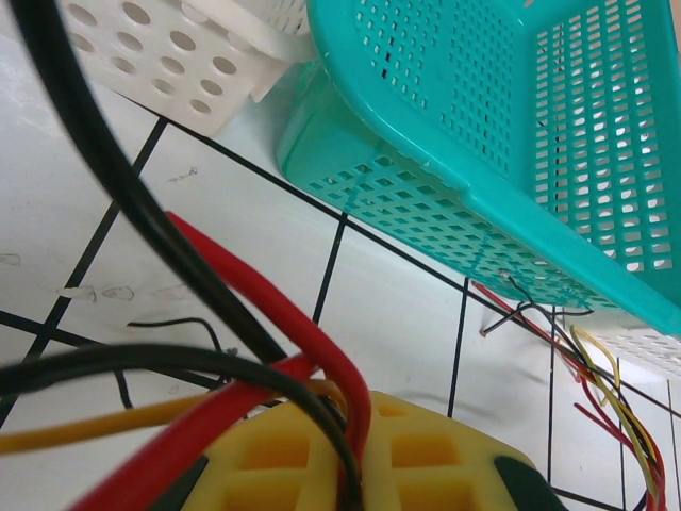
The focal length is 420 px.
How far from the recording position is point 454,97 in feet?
1.016

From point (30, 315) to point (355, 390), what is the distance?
13.3 centimetres

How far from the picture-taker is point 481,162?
5.00 inches

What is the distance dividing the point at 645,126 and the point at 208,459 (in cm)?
34.0

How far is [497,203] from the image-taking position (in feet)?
0.420

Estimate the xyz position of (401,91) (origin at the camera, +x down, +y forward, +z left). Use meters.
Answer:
(-0.110, 0.276, -0.042)

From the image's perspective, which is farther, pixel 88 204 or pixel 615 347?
pixel 615 347

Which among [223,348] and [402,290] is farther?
[402,290]

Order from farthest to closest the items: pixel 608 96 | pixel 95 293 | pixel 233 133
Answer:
pixel 608 96 > pixel 233 133 > pixel 95 293

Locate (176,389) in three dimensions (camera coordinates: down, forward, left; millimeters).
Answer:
(51, 162, 63)

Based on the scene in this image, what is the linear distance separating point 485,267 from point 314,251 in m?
0.095

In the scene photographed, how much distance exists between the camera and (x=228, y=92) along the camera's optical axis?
15.7cm

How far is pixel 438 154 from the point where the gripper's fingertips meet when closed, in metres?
0.072

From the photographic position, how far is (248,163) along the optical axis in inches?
8.00

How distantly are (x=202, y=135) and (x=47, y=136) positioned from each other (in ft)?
0.198

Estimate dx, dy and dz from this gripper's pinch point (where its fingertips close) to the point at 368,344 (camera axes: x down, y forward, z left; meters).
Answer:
(0.011, 0.125, -0.014)

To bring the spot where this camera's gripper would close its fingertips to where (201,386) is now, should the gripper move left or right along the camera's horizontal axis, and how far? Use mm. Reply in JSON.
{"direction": "left", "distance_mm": 56}

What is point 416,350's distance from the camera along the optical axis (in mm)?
236

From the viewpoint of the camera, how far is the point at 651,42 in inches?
12.10

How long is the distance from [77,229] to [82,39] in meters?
0.067

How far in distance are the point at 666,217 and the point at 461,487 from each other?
270 mm

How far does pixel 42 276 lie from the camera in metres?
0.146

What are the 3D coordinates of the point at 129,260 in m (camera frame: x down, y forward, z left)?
(0.001, 0.163, 0.082)

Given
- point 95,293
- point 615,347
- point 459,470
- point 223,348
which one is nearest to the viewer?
point 459,470

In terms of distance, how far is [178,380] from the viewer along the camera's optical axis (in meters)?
0.163

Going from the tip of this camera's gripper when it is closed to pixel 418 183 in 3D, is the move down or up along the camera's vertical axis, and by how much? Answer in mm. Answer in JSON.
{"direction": "up", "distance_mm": 62}

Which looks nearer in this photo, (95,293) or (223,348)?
(95,293)
